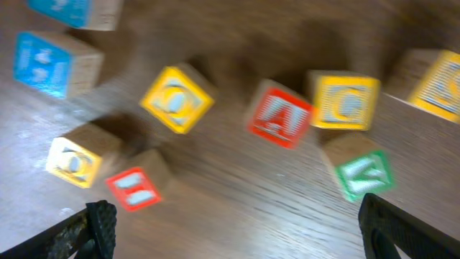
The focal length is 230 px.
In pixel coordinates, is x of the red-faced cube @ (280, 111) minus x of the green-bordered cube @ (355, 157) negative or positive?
negative

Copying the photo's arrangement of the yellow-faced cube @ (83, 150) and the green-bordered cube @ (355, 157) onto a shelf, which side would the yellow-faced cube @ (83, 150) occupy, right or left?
left

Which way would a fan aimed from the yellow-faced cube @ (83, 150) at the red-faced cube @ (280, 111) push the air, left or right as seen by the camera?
right

